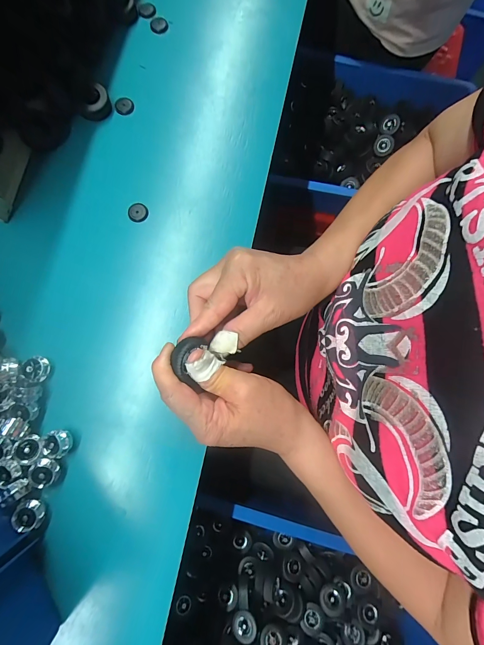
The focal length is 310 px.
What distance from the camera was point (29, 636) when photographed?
22.9 cm

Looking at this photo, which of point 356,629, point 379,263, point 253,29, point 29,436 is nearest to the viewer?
point 379,263

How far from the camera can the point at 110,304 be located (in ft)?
1.040

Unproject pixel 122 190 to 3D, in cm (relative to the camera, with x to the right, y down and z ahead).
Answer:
(-13.5, -15.0, 34.6)

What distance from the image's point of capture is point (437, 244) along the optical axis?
18.3 cm

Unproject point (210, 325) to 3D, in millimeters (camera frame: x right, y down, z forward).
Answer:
(-26, 3, 246)

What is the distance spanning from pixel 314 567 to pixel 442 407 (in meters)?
0.446

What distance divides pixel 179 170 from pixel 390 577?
436mm

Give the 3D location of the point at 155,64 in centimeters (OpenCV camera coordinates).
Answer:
(-10.9, -32.3, 38.3)

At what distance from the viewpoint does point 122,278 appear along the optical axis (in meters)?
0.323

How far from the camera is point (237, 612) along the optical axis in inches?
17.03

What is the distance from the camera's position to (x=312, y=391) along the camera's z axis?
311mm

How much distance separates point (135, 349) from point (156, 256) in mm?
100

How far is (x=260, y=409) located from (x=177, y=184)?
267 millimetres

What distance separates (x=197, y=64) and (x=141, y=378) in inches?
15.63

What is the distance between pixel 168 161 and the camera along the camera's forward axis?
0.357 meters

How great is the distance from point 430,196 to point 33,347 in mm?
368

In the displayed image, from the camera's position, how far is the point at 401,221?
219mm

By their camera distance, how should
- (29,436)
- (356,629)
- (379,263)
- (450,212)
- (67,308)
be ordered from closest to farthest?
(450,212) → (379,263) → (29,436) → (67,308) → (356,629)

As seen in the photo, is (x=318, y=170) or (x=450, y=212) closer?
(x=450, y=212)

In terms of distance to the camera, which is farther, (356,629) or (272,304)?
(356,629)

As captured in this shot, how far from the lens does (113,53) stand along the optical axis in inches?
14.81

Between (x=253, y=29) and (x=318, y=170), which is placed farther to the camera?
(x=318, y=170)
